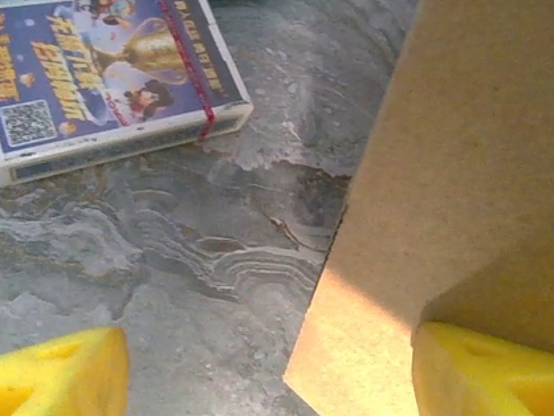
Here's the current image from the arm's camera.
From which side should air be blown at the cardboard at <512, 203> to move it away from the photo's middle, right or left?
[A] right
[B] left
[B] left

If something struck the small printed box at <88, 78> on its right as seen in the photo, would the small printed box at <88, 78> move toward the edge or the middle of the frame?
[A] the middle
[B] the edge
[B] the edge

